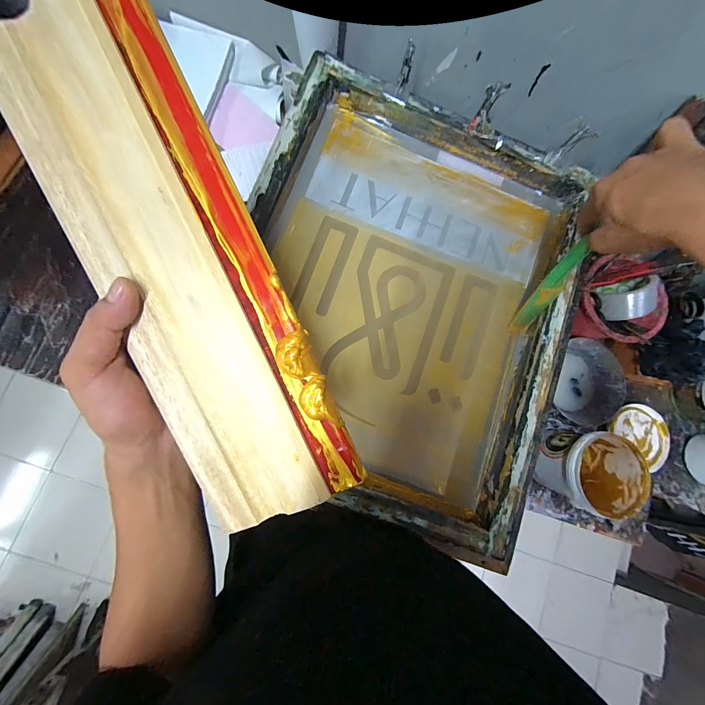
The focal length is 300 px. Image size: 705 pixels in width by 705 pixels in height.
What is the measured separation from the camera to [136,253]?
193 millimetres

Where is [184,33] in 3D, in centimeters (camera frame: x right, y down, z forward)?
(-31.6, -59.9, 55.8)

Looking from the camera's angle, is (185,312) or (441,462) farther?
(441,462)

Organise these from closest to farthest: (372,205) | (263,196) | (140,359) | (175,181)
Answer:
1. (175,181)
2. (140,359)
3. (263,196)
4. (372,205)

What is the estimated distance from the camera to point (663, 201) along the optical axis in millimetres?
237

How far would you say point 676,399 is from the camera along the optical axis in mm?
622

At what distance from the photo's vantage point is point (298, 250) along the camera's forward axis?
0.42m

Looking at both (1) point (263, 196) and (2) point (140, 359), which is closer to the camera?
(2) point (140, 359)

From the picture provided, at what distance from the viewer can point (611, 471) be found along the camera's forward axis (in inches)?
20.11

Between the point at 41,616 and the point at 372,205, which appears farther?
the point at 41,616

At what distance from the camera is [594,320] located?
1.590ft

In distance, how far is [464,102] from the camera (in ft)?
1.73

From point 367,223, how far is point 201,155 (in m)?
0.29

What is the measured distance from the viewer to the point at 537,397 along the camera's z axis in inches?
15.38

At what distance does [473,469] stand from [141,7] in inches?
20.45

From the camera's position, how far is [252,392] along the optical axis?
0.639 ft

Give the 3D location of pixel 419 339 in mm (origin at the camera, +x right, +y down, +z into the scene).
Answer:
(96, -18, 422)

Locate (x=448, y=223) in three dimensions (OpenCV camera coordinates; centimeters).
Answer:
(14.4, -19.3, 44.4)

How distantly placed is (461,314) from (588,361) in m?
0.33

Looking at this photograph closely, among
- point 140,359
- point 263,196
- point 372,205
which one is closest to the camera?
point 140,359

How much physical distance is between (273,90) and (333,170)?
31.3cm

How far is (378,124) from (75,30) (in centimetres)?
38.0

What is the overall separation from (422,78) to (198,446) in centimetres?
65.2
